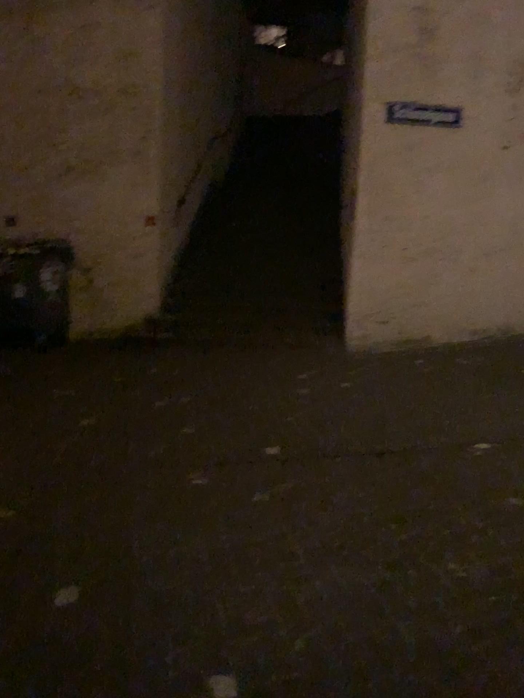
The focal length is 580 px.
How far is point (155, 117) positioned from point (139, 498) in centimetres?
212

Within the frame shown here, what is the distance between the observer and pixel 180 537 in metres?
2.89

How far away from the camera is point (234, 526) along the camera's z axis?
3016 mm

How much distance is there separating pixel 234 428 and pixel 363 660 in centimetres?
270

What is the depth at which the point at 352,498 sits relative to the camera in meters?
3.33

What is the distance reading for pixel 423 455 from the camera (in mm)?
3980

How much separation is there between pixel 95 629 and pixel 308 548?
1.05 metres

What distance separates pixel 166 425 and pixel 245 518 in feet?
5.62

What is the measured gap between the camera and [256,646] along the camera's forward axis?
6.76 ft

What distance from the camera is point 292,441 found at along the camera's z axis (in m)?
4.34

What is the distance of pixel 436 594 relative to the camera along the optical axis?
2.40 m

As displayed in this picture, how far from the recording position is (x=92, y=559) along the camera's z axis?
2.67m

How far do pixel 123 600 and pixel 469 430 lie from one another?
9.84 ft

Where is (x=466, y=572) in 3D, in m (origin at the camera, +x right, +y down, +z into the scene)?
(0.91, 1.02, 2.56)

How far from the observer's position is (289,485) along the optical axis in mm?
3549

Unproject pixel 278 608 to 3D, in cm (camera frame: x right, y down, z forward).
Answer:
(7, 106, 230)

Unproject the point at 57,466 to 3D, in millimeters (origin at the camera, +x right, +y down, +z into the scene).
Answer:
(-1355, 832, 3861)

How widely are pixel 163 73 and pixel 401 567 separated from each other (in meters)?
2.33
